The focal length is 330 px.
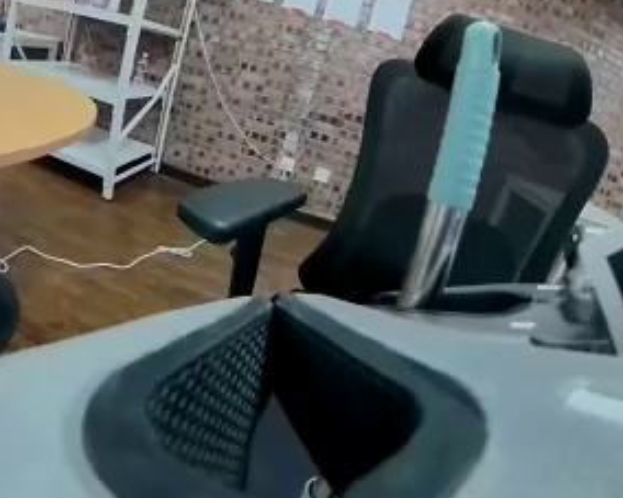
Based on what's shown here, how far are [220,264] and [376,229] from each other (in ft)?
3.772

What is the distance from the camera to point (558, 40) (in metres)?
1.738

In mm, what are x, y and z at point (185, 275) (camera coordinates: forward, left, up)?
(1507, 574, -140)

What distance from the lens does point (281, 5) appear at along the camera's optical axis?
170.1 centimetres

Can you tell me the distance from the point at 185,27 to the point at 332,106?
3.752 feet

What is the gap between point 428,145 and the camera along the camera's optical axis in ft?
2.148

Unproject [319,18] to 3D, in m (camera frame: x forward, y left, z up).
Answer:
(1.740, -0.079, 1.424)

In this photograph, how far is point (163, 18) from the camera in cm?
173.8

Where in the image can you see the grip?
(463, 137)

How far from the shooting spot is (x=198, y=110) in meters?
2.054

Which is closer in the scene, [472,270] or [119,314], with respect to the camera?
[472,270]

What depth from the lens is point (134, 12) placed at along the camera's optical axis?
47.34 inches

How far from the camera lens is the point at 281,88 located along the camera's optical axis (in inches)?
77.56

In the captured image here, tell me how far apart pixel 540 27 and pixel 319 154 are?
1.800 metres

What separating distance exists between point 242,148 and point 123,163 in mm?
803

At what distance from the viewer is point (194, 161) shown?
2.228 metres

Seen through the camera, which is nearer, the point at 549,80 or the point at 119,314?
the point at 549,80

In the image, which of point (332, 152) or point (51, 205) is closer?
point (51, 205)
